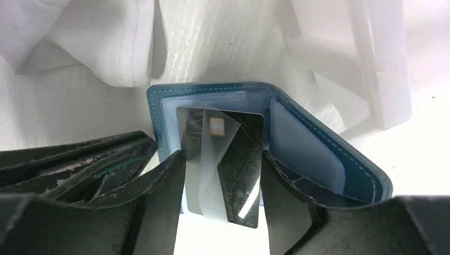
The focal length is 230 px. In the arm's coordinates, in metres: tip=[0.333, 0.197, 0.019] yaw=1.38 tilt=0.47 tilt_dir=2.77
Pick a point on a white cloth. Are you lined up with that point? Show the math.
White cloth: pixel (60, 33)
Where the gripper would land: (221, 154)
Offset right in the image ≈ -0.076 m
Offset up in the image ≈ 0.074 m
Image right, in the arm's axes = (cos(yaw), sin(yaw)) = (cos(1.38), sin(1.38)) = (0.190, 0.982)
Image up, in the arm's axes = (-sin(yaw), cos(yaw)) = (-0.982, 0.190)
Move = offset right · image right + offset up · image up = -0.076 · (0.190, 0.982) + 0.074 · (-0.982, 0.190) = (-0.087, -0.061) m
New position = tip + move = (0.333, 0.197) + (-0.087, -0.061) = (0.246, 0.136) m
Length of the move = √((-0.087)² + (-0.061)²) = 0.106 m
Lined up (within 0.02 m)? 0.106 ≥ 0.02, so no
